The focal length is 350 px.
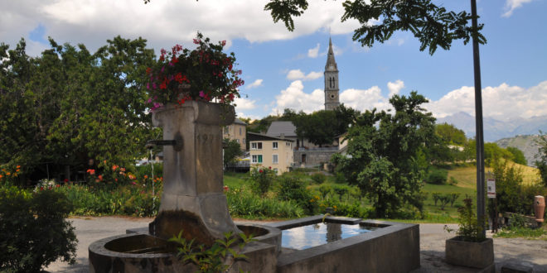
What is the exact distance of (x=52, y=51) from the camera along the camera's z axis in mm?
22266

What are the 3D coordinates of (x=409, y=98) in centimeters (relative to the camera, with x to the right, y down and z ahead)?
(845, -234, 2198)

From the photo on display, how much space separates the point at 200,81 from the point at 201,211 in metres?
1.48

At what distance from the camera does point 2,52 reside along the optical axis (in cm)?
1928

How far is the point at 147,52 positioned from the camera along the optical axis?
66.2ft

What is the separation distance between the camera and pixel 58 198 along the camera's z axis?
459 cm

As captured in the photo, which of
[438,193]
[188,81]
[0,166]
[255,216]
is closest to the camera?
[188,81]

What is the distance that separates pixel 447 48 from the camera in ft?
14.0

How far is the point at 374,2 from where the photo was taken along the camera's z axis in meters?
4.61

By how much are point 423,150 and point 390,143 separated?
4.72 meters

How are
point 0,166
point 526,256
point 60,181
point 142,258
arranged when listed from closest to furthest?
point 142,258
point 526,256
point 0,166
point 60,181

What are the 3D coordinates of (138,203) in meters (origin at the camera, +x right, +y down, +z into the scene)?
(-4.79, 2.37, 12.60)

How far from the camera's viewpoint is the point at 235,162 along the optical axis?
198ft

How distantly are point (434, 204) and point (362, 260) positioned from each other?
3930cm

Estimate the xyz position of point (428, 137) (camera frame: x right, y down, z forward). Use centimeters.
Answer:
(916, 7, 2102)

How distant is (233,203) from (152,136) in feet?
25.2

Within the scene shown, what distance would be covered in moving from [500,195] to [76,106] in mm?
19291

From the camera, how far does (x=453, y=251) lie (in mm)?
6430

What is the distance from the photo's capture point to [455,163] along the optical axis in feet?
248

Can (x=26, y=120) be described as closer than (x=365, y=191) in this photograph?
Yes

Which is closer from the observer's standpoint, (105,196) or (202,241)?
(202,241)

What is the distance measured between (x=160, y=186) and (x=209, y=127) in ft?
40.9
